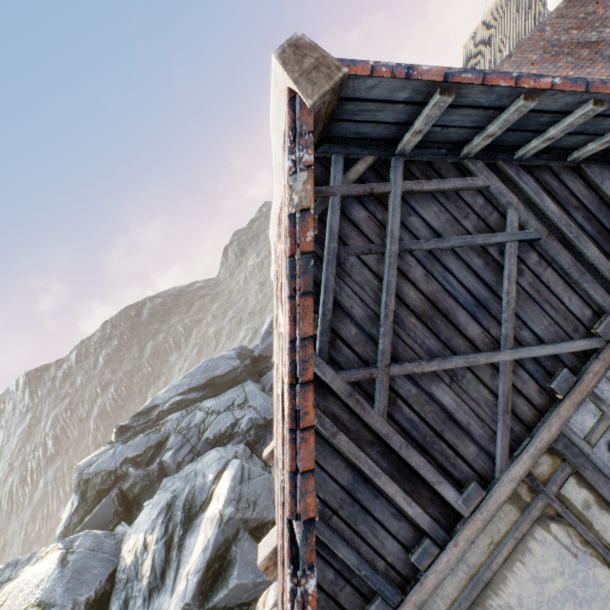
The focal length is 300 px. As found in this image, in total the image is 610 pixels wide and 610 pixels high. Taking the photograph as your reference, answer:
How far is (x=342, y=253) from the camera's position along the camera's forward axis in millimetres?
2232

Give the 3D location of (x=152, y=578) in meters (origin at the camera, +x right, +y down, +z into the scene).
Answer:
(-4.76, 8.50, 9.49)

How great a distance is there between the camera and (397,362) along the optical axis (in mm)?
2234

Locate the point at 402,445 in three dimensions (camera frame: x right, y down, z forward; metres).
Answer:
(0.70, 1.00, 2.17)

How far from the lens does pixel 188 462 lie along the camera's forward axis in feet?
50.6

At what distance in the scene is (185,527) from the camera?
10.6m

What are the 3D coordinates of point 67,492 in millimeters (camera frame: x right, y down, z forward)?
(-50339, 39645, 64562)

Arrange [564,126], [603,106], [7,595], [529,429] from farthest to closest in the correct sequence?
[7,595], [529,429], [564,126], [603,106]

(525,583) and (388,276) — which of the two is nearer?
(388,276)

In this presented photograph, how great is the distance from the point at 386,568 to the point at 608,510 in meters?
2.12

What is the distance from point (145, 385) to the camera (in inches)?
3073

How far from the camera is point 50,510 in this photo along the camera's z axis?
63.3 m

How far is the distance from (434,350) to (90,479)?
21.8 m

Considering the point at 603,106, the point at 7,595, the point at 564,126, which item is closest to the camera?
the point at 603,106

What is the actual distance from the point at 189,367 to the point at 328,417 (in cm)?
7406

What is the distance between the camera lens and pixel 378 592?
209 cm

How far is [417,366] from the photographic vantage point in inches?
87.4

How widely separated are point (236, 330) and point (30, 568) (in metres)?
56.1

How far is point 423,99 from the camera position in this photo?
1790 millimetres

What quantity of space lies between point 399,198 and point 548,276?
135 cm

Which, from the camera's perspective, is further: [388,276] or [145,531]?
[145,531]

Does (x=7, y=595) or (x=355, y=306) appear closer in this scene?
(x=355, y=306)

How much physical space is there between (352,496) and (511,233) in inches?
90.0
